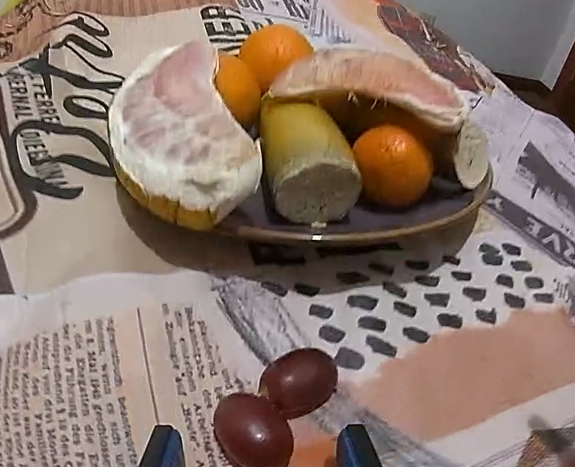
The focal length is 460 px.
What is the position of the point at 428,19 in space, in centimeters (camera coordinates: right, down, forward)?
(55.7, -87.6, 162.4)

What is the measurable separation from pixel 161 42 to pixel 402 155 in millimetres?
264

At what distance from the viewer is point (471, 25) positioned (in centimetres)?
170.7

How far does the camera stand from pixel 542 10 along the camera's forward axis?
5.645ft

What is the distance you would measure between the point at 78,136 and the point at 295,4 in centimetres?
33.5

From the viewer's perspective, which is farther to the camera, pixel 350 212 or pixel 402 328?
pixel 350 212

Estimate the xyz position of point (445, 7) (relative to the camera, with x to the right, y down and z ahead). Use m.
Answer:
(0.633, -0.941, 1.605)

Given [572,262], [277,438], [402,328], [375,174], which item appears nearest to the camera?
[277,438]

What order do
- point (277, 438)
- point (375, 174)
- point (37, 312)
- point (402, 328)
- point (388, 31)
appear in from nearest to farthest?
point (277, 438)
point (37, 312)
point (402, 328)
point (375, 174)
point (388, 31)

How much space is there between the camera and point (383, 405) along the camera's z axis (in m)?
0.14

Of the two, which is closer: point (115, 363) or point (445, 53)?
point (115, 363)

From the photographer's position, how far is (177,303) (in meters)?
0.16

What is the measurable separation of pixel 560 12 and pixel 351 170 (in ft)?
7.63

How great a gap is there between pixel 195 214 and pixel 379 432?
9.6 cm

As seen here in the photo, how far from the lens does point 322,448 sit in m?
0.13

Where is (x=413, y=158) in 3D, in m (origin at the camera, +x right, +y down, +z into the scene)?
(0.053, -0.033, 0.188)

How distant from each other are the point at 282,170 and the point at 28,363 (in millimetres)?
115

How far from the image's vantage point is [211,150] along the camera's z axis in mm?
160

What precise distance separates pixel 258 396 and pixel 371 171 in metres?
0.10

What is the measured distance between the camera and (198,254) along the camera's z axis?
18.1cm

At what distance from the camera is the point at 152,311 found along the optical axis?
153mm

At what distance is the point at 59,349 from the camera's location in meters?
0.14

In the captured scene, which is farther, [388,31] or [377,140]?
[388,31]
